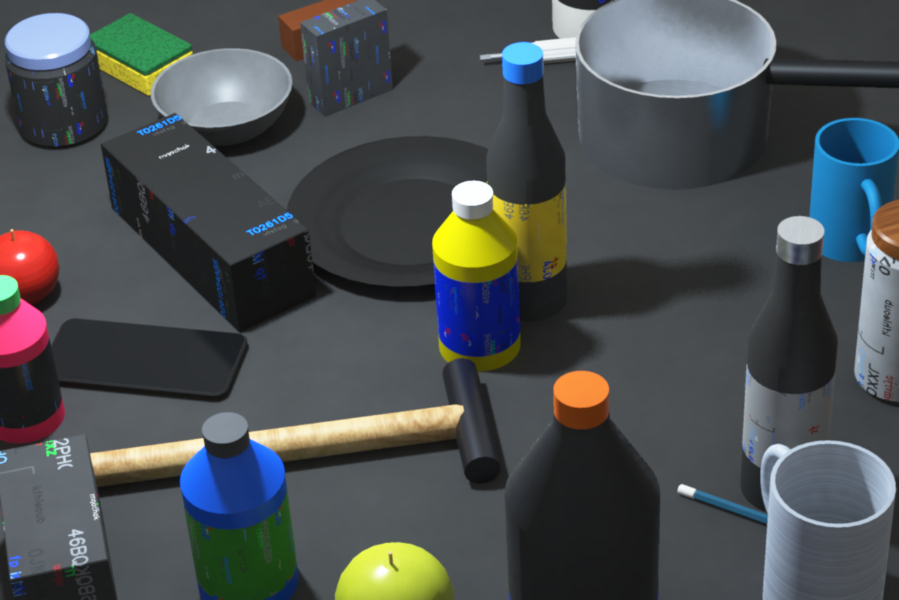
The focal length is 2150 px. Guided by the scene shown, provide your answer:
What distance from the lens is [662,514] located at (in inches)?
60.00

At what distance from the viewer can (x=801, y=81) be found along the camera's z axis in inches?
70.23

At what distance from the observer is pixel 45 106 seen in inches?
73.90

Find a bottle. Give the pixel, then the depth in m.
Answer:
(239, 516), 1.404 m

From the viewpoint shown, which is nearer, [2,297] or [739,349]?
[2,297]

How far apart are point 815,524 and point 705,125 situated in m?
0.510

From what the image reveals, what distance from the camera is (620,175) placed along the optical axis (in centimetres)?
183.3

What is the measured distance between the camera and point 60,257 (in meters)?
1.788

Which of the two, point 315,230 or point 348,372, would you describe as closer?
point 348,372

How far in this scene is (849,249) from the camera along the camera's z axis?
1.726 meters

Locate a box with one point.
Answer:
(209, 221)

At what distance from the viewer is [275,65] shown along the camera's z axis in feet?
6.324

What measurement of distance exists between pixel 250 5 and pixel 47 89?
0.944 ft

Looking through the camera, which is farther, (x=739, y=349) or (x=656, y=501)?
(x=739, y=349)

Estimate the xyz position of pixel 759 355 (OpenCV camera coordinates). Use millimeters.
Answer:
(208, 37, 1441)

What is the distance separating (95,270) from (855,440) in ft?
2.082

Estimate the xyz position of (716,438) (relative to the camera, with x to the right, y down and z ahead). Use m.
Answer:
(0.196, 0.102, 1.582)

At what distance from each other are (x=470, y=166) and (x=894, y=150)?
0.365 meters

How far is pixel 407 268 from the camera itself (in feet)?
5.721
